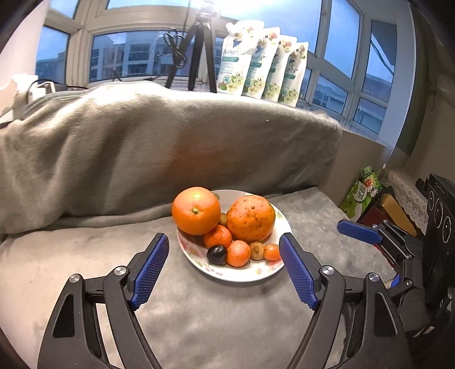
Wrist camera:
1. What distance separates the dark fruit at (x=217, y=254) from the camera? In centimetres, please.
~21 centimetres.
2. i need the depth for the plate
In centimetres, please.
~23 centimetres.
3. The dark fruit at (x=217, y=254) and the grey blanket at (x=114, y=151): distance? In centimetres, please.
~19 centimetres.
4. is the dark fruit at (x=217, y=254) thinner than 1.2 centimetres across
No.
